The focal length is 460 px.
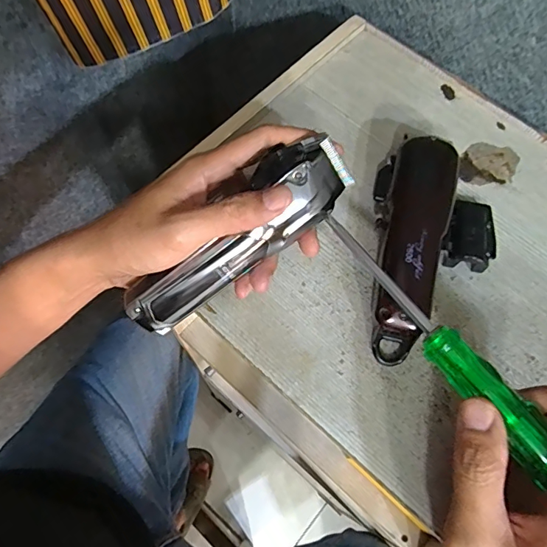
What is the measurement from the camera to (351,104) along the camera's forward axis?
1.306ft

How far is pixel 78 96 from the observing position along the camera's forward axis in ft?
1.835

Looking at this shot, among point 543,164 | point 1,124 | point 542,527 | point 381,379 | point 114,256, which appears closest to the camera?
point 542,527

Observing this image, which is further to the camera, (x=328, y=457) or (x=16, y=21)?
(x=328, y=457)

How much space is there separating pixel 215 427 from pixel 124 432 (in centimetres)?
61.3

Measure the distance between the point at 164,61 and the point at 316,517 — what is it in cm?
100.6

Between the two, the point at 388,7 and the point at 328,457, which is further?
the point at 328,457

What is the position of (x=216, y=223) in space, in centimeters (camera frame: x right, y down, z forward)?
(-3.3, -2.9, 26.6)

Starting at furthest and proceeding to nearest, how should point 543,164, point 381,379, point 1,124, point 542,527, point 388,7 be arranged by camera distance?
1. point 1,124
2. point 388,7
3. point 543,164
4. point 381,379
5. point 542,527

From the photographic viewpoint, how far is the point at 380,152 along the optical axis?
1.249 ft

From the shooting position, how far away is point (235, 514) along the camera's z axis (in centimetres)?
108.5

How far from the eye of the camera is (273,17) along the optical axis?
0.554m

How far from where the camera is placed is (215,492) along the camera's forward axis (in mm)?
1108

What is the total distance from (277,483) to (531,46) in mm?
1042

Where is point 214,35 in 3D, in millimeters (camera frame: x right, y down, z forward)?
(-83, -338, 659)

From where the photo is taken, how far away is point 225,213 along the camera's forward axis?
0.867ft

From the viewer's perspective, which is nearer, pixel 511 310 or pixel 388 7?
pixel 511 310

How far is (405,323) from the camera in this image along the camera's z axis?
299mm

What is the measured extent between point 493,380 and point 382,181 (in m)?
0.175

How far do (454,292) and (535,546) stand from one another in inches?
6.63

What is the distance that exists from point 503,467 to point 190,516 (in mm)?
847

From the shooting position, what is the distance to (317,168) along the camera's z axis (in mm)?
284

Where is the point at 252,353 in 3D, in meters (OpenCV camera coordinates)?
(-0.014, 0.055, 0.319)
